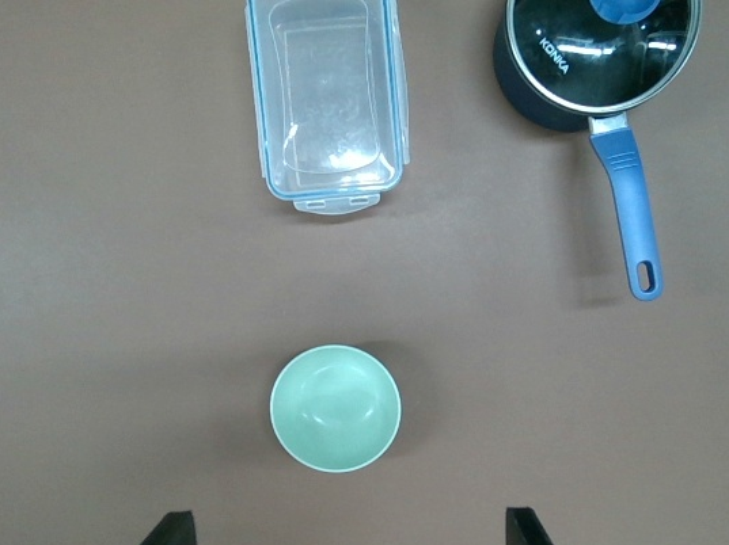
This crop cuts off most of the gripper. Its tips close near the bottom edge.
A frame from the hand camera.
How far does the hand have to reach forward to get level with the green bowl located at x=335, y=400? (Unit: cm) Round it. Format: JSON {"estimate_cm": 41}
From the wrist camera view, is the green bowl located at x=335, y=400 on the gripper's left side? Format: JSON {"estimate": true}
